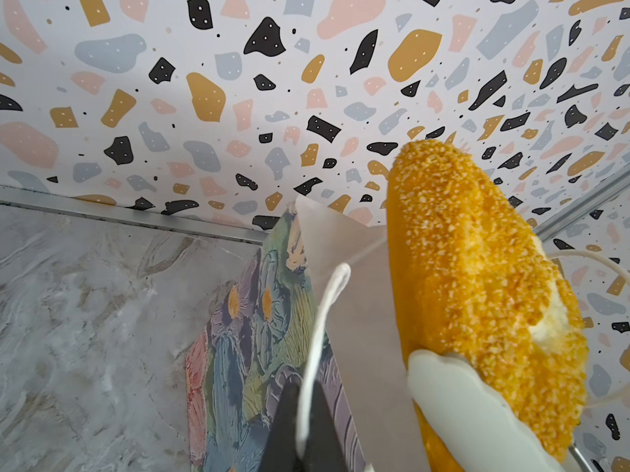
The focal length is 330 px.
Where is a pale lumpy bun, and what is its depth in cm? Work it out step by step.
Pixel: (484, 298)
Edge pixels: (403, 357), (547, 259)
Apparent size = sqrt((547 - 403)**2 + (357 - 259)**2) = 174 px
Actual size ~ 7.4 cm
Depth = focal length * actual size / apparent size = 330 * 7.4 / 174 = 14.0 cm
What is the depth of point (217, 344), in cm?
29.2
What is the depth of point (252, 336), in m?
0.23
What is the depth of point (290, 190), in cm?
53.0
